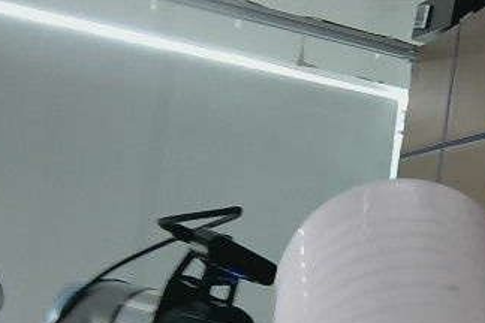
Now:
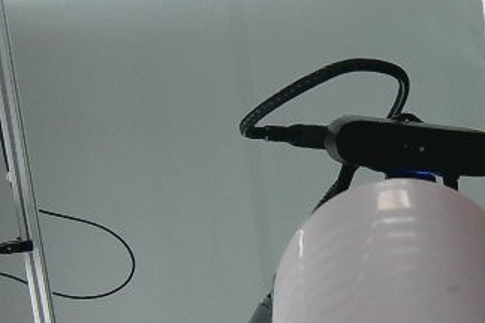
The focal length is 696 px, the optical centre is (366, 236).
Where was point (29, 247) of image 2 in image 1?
out of view
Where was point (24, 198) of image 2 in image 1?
out of view
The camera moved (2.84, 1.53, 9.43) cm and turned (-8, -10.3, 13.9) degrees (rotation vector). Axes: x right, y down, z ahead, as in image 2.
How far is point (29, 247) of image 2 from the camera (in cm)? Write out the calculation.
Match in image 1: out of view, so can't triangulate
Depth by eye ≈ 126.7 cm
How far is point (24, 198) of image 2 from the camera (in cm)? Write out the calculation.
Match in image 1: out of view, so can't triangulate
Depth by eye ≈ 125.9 cm
